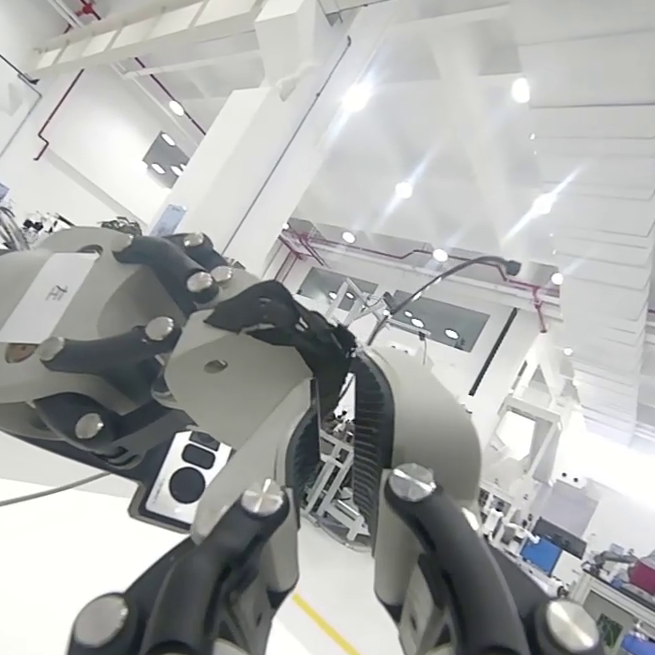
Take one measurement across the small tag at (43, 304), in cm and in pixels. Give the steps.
True size ≈ 3.6 cm
Edges: (18, 343), (77, 254)
Apparent size = sqrt((77 - 18)^2 + (343 - 254)^2) = 107 px
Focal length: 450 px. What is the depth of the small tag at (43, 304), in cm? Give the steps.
Depth = focal length * true size / apparent size = 450 * 3.6 / 107 = 15.1 cm
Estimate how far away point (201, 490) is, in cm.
23.0
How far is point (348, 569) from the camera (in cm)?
335.0
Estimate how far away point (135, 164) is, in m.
7.507
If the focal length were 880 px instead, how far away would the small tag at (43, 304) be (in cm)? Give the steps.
Depth = focal length * true size / apparent size = 880 * 3.6 / 107 = 29.6 cm
